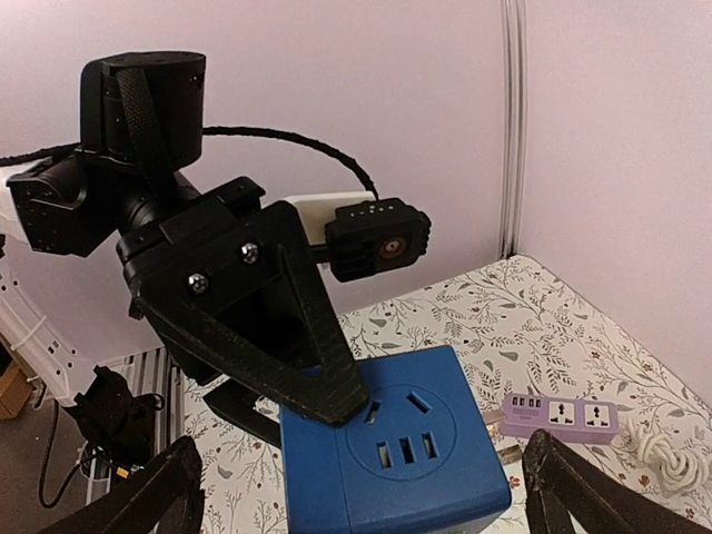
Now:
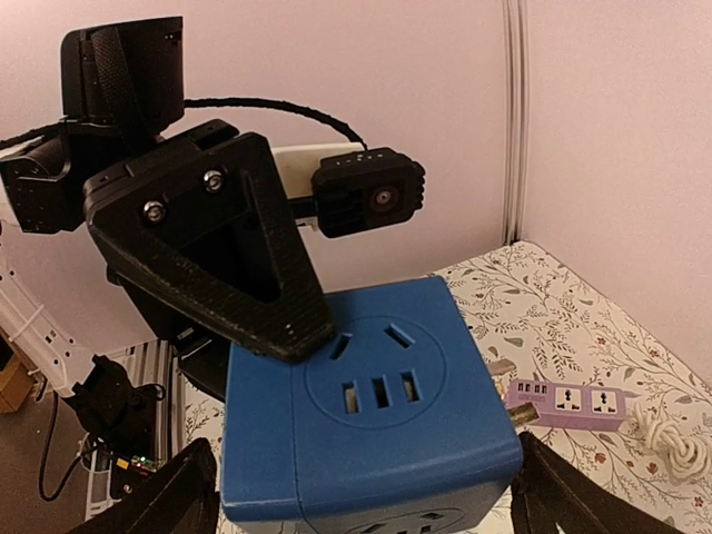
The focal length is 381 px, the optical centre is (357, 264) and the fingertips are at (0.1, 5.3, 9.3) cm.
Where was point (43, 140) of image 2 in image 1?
[54, 161]
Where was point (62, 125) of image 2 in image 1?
[79, 154]
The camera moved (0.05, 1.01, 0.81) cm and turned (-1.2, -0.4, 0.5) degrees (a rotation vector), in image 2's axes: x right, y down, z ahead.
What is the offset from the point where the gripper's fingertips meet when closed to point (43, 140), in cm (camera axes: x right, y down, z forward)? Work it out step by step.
Same point in image 1: (54, 161)
Lens distortion: too large to triangulate
Depth ≈ 17.7 cm
Right of the camera ≈ -20.1 cm
Down from the camera ≈ -8.0 cm
Offset = (right, down, depth) - fingertips = (-20.1, -8.0, 17.7) - (0.1, 5.3, 9.3) = (-20.2, -13.3, 8.4) cm
Between the fingers? no
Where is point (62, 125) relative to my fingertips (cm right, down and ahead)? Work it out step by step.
Same point in image 1: (79, 154)
Lens distortion: too large to triangulate
Depth ≈ 15.9 cm
Right of the camera ≈ -16.6 cm
Down from the camera ≈ -7.9 cm
Offset = (right, down, depth) - fingertips = (-16.6, -7.9, 15.9) - (0.1, 5.3, 9.3) = (-16.7, -13.2, 6.6) cm
Between the fingers? no
